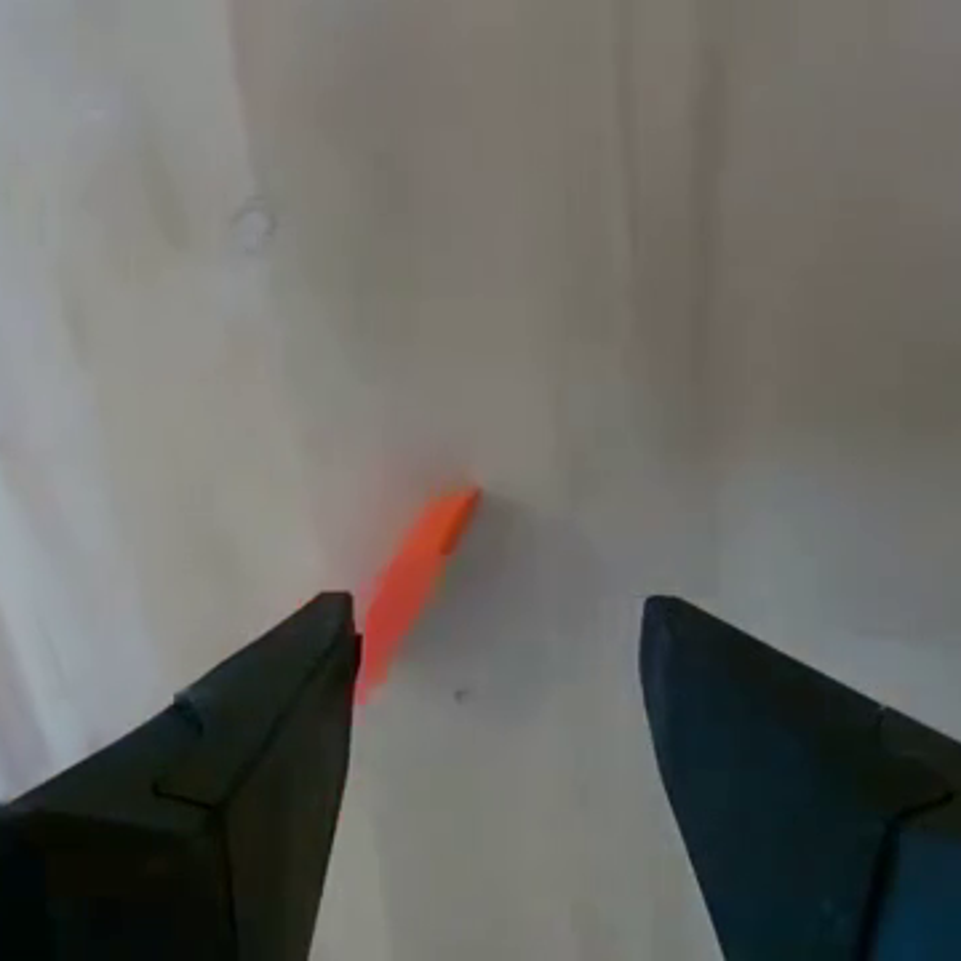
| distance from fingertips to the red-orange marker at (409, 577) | 0.046 m |
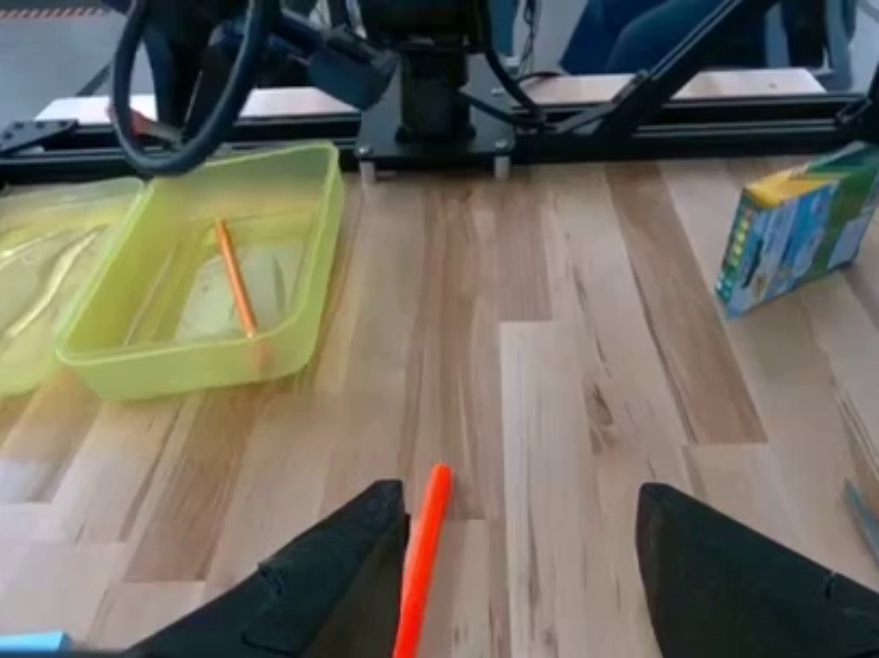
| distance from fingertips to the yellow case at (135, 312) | 0.410 m |
